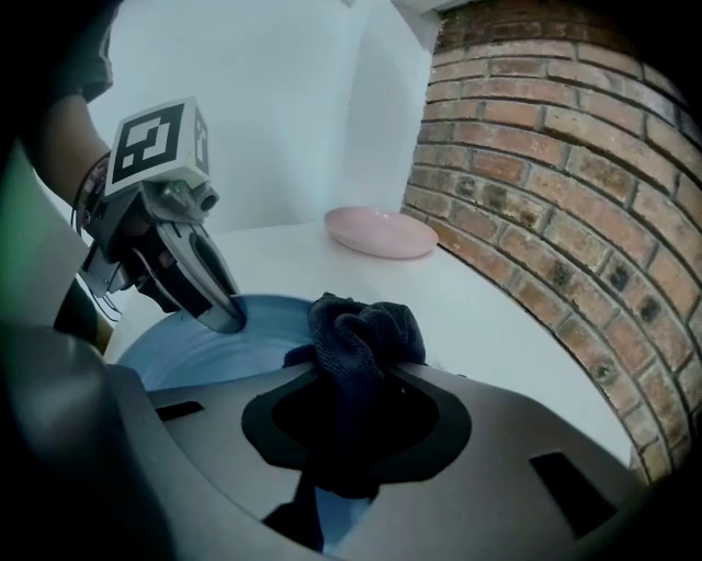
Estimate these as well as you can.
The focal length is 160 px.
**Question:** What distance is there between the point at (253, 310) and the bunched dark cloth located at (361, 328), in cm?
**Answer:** approximately 9.9 centimeters

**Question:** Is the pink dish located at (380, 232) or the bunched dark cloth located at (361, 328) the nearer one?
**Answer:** the bunched dark cloth

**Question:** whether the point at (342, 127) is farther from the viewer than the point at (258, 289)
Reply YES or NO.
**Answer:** YES

